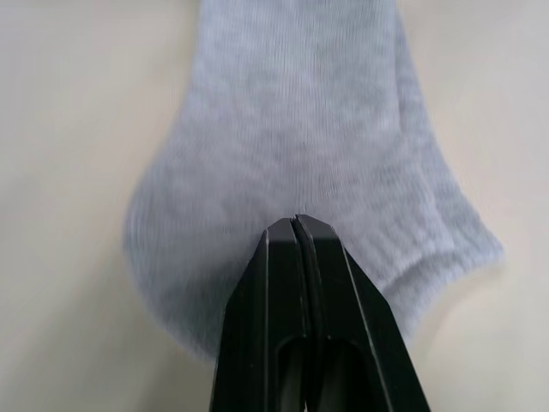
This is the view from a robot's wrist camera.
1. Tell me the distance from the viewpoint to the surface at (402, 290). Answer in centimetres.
~9.2cm
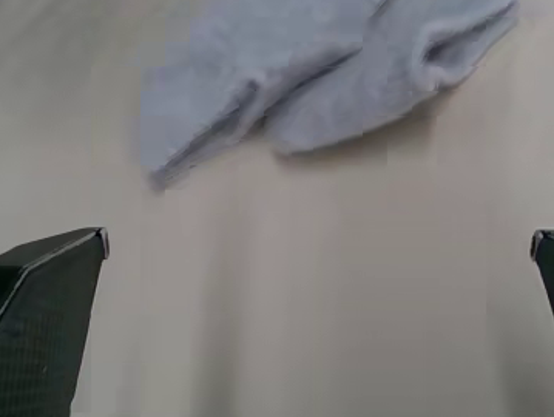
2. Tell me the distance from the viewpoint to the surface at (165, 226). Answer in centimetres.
~20.3cm
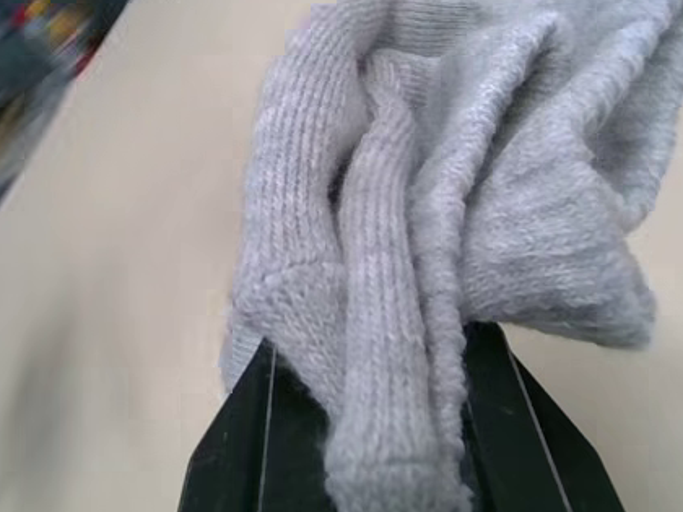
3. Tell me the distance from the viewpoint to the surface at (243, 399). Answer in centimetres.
~6.6cm
